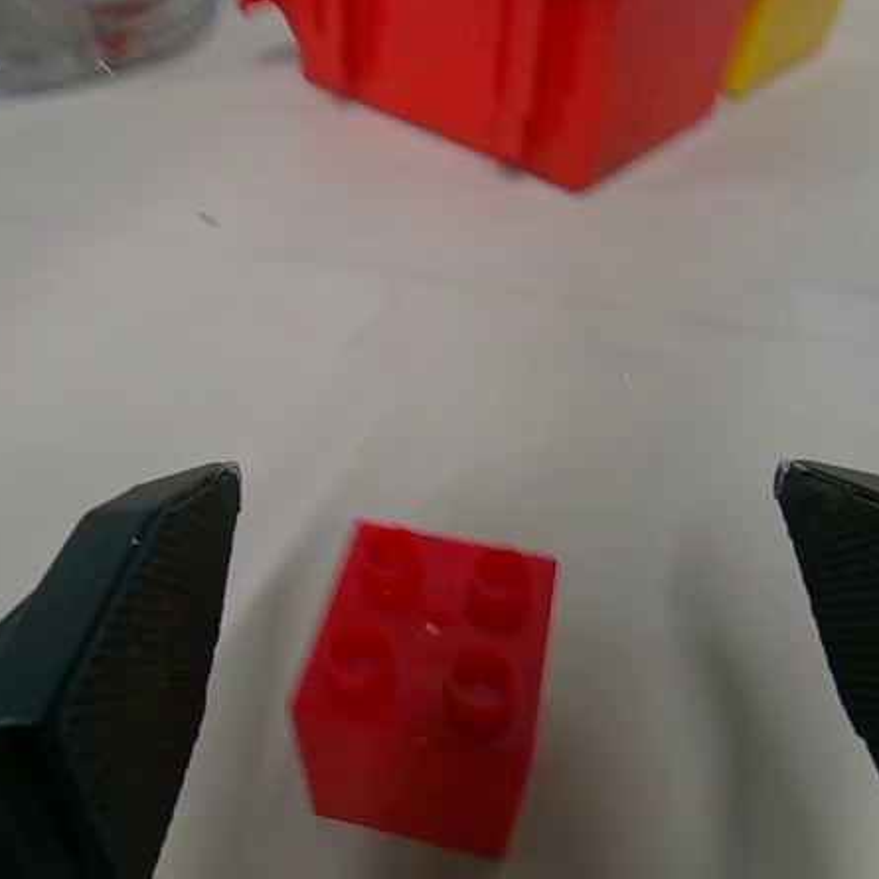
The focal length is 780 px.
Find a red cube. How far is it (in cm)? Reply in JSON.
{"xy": [425, 686], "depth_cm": 9.8}
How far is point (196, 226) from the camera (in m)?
0.230
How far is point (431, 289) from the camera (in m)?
0.210
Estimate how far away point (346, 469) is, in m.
0.162
